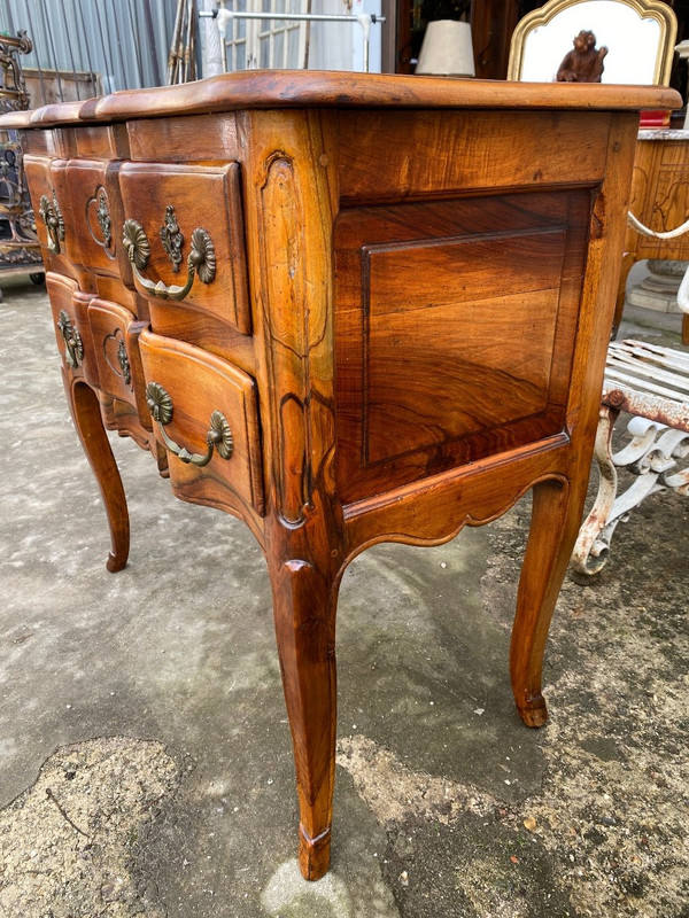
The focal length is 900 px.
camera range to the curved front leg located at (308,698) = 41.9 inches.
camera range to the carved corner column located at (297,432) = 36.7 inches.
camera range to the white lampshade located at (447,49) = 148.6 inches.
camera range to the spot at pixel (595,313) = 45.2 inches.
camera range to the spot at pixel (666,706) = 57.8 inches.
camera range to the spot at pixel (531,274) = 42.0 inches.
